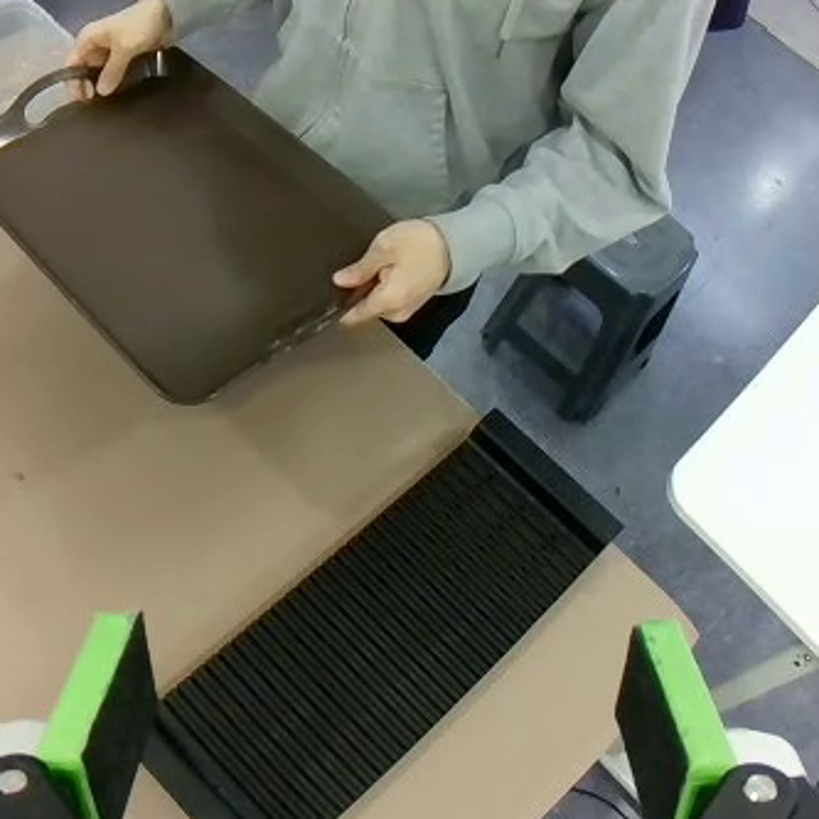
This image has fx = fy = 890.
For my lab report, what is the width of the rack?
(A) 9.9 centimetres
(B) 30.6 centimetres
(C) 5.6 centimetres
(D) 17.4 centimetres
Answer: (D)
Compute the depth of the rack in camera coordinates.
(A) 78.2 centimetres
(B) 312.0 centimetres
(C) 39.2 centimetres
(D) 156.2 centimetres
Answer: (A)
